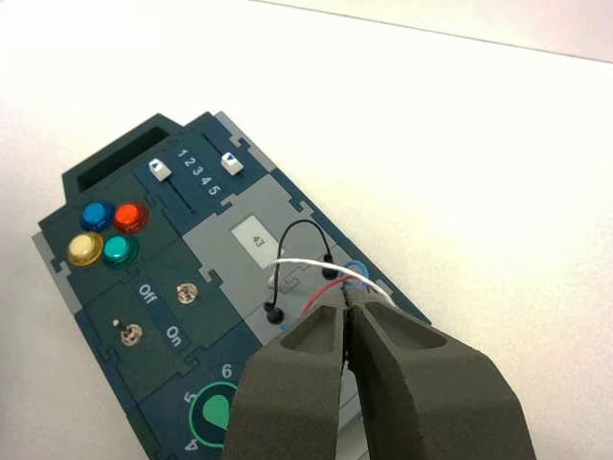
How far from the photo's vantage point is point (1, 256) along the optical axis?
49.2 cm

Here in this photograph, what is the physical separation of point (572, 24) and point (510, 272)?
316mm

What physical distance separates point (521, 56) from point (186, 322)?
0.52 m

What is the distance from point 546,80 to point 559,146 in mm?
102

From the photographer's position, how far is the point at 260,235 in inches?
14.17

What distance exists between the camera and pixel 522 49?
0.53 metres

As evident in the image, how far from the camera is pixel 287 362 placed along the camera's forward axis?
7.2 centimetres

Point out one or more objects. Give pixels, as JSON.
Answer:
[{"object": "wires", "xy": [321, 264]}]

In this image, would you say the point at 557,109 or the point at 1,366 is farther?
the point at 557,109

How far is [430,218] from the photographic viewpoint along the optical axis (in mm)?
440

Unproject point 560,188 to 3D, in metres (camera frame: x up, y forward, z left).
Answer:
(0.045, 0.434, -0.275)

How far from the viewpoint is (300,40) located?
589 millimetres

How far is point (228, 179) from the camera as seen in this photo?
390 mm

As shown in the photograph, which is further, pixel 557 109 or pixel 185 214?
pixel 557 109

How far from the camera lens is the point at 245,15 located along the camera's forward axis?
630mm

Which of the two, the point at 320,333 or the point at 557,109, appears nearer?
the point at 320,333

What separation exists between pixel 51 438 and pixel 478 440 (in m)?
0.45

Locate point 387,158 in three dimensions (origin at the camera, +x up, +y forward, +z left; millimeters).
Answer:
(84, 480, -96)
